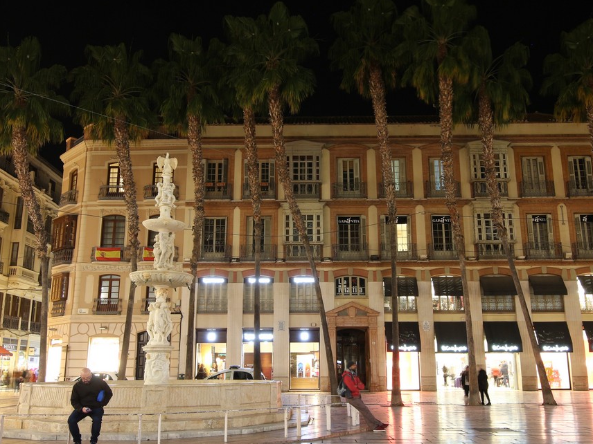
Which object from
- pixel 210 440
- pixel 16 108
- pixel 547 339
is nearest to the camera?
pixel 210 440

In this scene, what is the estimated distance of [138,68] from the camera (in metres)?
29.5

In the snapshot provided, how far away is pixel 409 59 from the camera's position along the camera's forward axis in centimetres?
2661

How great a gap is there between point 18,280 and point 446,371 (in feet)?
112

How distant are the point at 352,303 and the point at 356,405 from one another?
21.3m

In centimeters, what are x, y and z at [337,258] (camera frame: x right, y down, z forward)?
(260, 234, 3639)

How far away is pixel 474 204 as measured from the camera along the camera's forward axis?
37125 mm

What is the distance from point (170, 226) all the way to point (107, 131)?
14.7 metres

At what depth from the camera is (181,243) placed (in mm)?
37445

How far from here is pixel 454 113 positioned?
2838 centimetres

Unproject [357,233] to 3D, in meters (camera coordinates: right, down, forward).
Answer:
(3.98, 0.76, 37.26)

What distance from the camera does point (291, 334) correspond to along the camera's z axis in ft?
117

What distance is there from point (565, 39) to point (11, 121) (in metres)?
26.2

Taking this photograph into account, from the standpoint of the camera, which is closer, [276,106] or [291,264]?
[276,106]

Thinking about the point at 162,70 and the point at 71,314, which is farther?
the point at 71,314

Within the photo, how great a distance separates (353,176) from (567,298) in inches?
614

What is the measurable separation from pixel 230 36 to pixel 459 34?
36.2 feet

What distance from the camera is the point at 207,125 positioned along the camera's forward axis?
1499 inches

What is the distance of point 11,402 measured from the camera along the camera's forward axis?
2535cm

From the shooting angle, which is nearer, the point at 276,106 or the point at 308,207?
the point at 276,106

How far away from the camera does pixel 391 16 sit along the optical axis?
27075 millimetres

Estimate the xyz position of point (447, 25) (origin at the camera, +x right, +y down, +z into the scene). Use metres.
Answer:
(6.73, -8.77, 25.58)

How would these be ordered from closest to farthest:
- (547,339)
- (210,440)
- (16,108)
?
1. (210,440)
2. (16,108)
3. (547,339)
